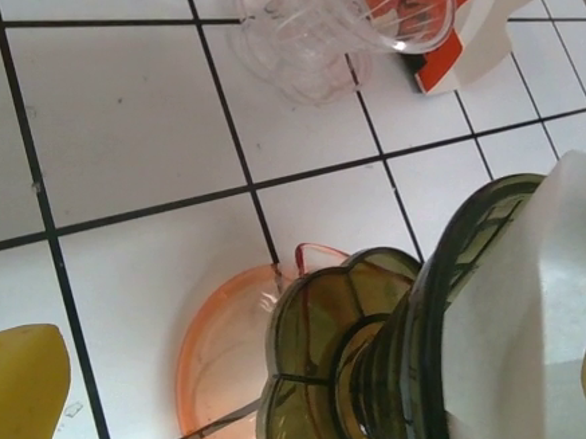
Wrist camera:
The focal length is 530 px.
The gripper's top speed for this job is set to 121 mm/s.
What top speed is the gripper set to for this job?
121 mm/s
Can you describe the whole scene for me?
A dark green translucent dripper with a white paper filter in it leans over a white tiled surface with dark grout lines. An orange translucent item with a handle lies beneath it, and clear plastic pieces and a red and white item sit near the top edge. A yellow shape pokes in at the lower left.
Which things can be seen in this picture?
Green dripper, white paper filter, orange translucent item, clear plastic pieces, red and white item, yellow shape, white tiles
How far does the hand need to go straight ahead to be even with the dripper seen at (x=354, y=351)?
about 60 millimetres
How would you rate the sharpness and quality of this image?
Slightly soft and grainy, but readable
For the next grasp on the dripper seen at (x=354, y=351), shift left or shift right?
right
